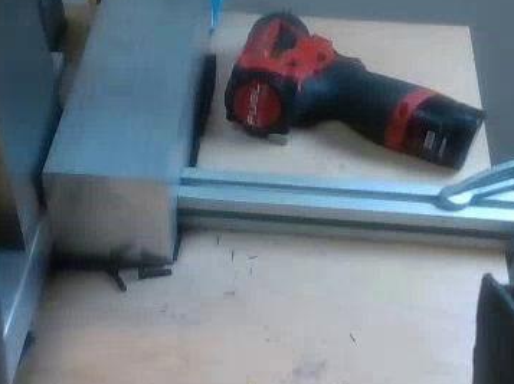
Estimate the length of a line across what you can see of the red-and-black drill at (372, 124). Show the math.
Real span ≈ 18.1 cm
Edge pixels: (240, 57), (457, 167)
Apparent span = sqrt((457 - 240)^2 + (167 - 57)^2) = 243 px
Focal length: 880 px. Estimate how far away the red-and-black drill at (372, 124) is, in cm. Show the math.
Depth = focal length * real span / apparent span = 880 * 18.1 / 243 = 65.5 cm
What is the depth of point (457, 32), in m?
0.797
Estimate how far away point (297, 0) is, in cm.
141.5
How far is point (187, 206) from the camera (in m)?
0.601
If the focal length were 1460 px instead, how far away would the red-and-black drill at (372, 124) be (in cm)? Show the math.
Depth = focal length * real span / apparent span = 1460 * 18.1 / 243 = 108.7 cm
